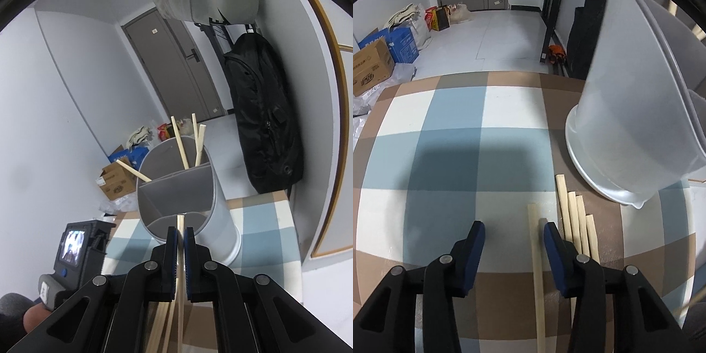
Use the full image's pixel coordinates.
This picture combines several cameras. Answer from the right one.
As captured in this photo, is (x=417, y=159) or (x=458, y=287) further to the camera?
(x=417, y=159)

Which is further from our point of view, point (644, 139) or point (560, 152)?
point (560, 152)

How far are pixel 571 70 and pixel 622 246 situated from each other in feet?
1.49

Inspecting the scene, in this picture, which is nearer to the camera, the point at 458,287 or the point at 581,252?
the point at 458,287

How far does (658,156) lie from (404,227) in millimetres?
180

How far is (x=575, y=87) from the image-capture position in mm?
188

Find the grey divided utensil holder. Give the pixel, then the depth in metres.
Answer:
[633,121], 0.070 metres

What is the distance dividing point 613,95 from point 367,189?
0.21 meters

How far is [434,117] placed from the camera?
0.15 m

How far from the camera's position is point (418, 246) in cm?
10.4

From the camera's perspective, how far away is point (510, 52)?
0.84 metres

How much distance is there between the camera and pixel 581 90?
18.8 cm

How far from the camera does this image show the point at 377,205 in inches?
4.20

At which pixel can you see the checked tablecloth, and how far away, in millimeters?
[447, 162], 132 millimeters

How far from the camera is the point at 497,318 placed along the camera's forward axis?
93 mm

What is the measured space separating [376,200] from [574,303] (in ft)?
0.64

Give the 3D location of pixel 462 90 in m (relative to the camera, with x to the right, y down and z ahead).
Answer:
(-0.073, -0.098, 0.163)

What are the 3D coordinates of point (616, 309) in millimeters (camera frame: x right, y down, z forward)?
(42, 58, 52)

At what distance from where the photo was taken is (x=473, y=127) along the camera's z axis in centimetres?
14.8
